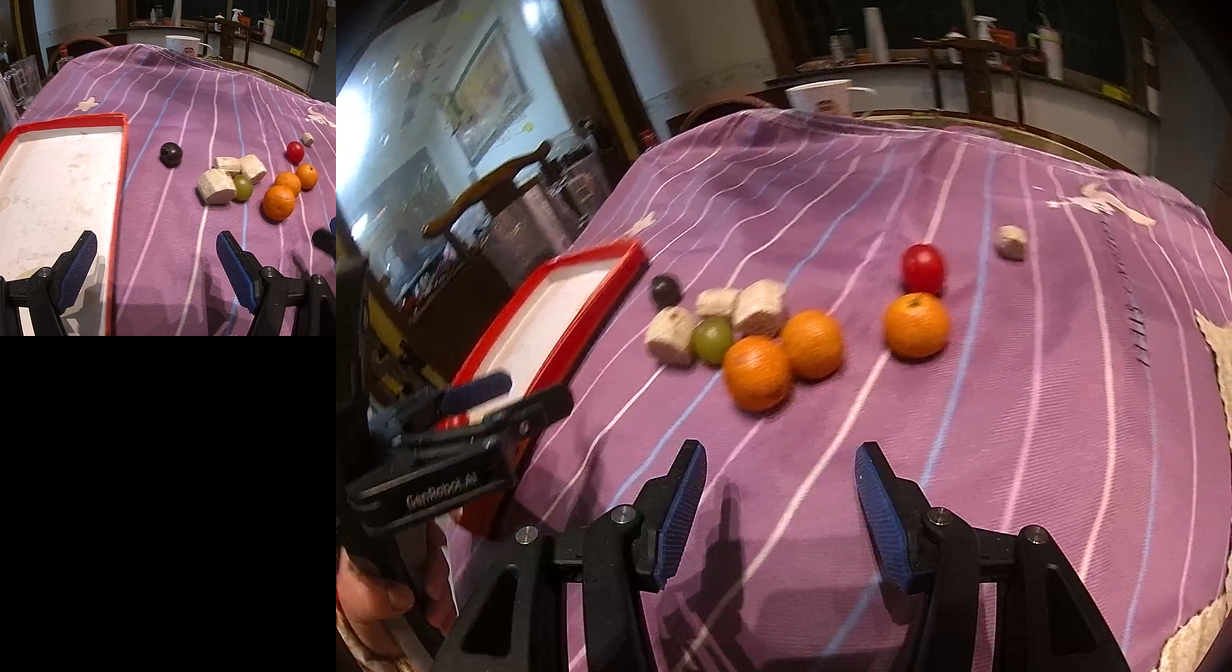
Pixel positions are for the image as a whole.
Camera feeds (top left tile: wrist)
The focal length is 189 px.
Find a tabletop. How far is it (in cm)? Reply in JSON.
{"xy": [173, 104], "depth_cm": 31.1}
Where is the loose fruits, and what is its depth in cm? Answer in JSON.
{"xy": [279, 203], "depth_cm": 15.5}
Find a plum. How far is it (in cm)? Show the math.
Pixel: (170, 154)
Edge pixels: (168, 168), (173, 143)
Size in pixels = √((173 − 168)² + (168 − 143)²) = 25 px
Real size ≈ 3.0 cm
Depth = focal length × real size / size in pixels = 189 × 3.0 / 25 = 22.7 cm
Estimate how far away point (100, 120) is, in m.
0.251
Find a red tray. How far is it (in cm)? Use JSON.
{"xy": [123, 147], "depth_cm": 19.8}
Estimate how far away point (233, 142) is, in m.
0.249
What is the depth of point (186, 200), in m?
0.188
